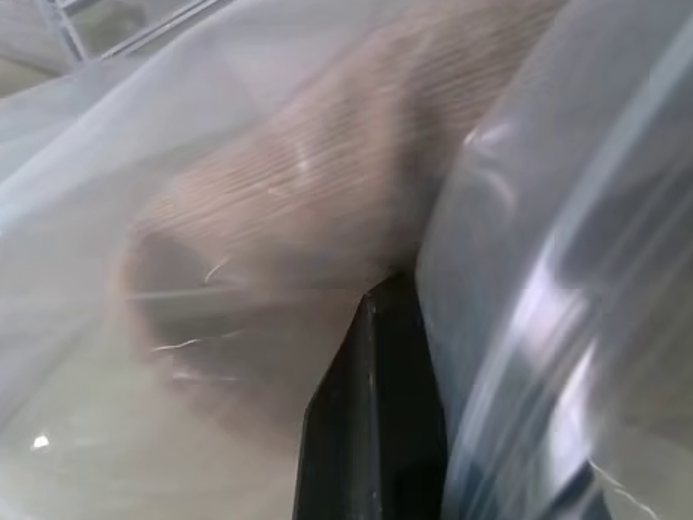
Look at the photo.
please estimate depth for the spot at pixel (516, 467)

roughly 7.1 cm

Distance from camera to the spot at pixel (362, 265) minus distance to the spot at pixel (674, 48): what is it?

roughly -2.3 cm

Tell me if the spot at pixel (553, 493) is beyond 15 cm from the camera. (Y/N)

N

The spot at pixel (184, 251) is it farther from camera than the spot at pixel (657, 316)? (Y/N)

N

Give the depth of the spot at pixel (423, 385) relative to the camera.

roughly 7.6 cm

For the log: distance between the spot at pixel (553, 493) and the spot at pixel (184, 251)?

roughly 6.1 cm

